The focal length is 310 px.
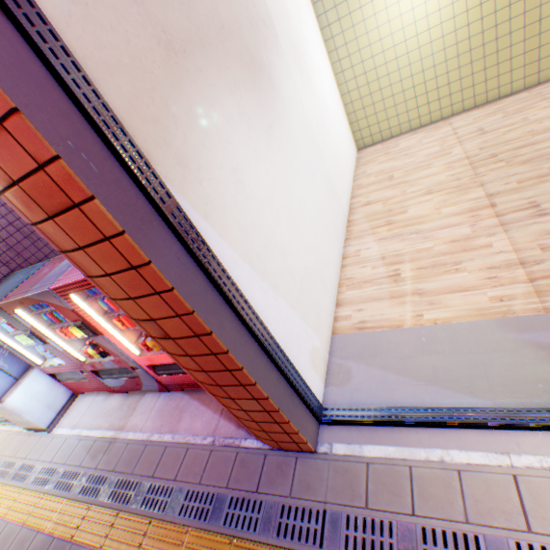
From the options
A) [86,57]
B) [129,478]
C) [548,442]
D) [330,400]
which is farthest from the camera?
[129,478]

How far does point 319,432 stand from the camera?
300cm

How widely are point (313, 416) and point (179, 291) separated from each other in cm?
197

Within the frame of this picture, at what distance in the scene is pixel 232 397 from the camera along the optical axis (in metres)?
2.48

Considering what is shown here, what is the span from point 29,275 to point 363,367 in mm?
4456

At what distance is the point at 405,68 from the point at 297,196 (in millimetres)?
5443

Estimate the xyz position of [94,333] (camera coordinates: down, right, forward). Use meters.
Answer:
(0.68, -2.09, 3.66)

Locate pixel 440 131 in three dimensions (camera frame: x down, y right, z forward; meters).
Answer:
(-3.25, 3.77, 6.88)

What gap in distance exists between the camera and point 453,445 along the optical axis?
2413 mm

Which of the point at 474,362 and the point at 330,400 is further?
the point at 330,400

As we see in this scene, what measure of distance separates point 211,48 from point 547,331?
3.85m

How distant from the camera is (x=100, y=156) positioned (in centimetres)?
149

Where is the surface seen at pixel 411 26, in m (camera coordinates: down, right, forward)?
(-5.13, 2.83, 6.29)

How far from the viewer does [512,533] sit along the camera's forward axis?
6.29 ft

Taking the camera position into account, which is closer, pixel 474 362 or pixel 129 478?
pixel 474 362

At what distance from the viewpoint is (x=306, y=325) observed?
325 centimetres

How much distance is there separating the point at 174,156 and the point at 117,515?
3.73 m

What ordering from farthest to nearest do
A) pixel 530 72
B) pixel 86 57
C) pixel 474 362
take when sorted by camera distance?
pixel 530 72 > pixel 474 362 > pixel 86 57

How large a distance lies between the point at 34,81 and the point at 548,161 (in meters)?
6.03

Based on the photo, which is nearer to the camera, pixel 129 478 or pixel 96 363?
pixel 129 478

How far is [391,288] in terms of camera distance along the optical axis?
399 cm

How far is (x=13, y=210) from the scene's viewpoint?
5271 mm

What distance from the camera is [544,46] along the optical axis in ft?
19.6
